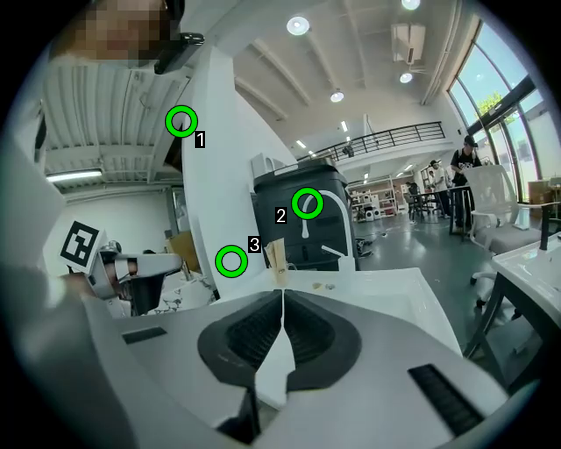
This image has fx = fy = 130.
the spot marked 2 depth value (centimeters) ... 51.9
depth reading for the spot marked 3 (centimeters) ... 61.0
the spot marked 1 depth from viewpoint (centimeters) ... 125.8
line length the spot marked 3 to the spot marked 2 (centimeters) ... 44.5
